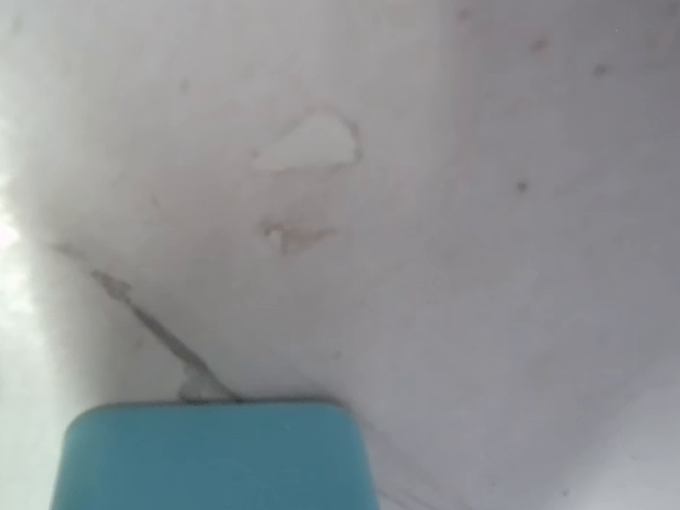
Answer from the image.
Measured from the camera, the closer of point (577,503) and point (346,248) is point (346,248).
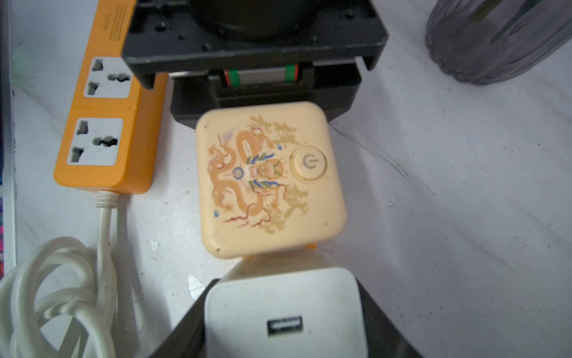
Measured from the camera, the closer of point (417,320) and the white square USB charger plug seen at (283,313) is the white square USB charger plug seen at (283,313).
